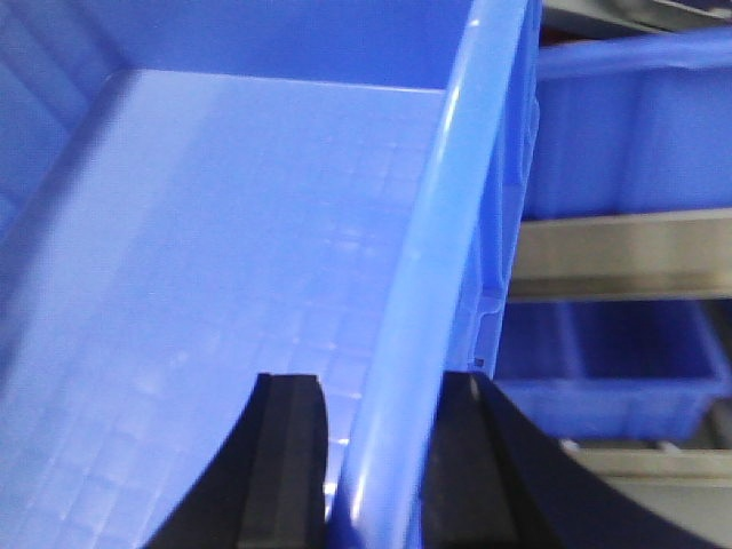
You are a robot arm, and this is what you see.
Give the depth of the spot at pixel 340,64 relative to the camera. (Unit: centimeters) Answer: I'd say 33 centimeters.
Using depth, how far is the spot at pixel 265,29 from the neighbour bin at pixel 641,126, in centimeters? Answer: Estimated: 26 centimeters.
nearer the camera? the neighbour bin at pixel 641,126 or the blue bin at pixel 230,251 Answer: The blue bin is closer.
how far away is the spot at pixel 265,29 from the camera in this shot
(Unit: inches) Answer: About 12 inches.
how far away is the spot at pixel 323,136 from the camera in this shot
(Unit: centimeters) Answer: Roughly 35 centimeters from the viewpoint.
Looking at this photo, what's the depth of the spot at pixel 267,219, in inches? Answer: I'd say 13 inches.
